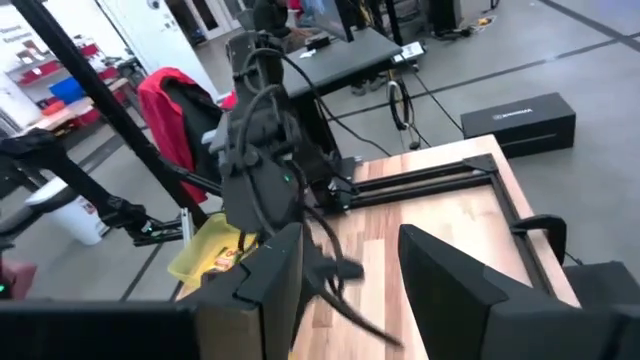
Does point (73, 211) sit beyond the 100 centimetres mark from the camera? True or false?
true
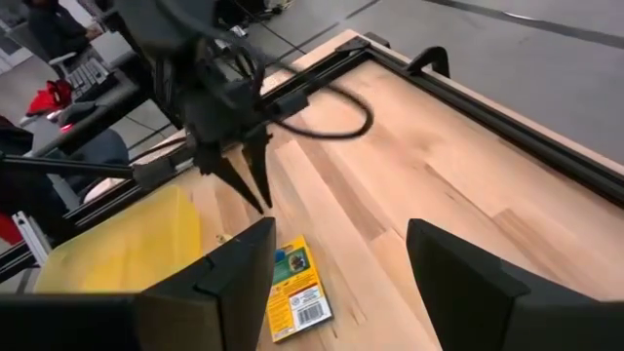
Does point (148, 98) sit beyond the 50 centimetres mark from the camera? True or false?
true
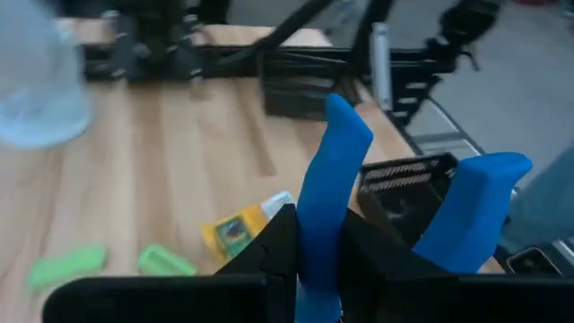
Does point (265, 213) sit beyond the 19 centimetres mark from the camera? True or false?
true
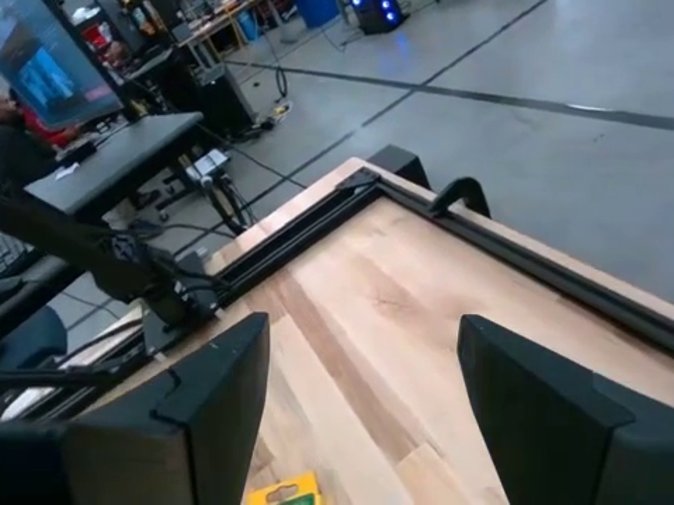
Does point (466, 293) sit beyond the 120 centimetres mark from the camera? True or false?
false
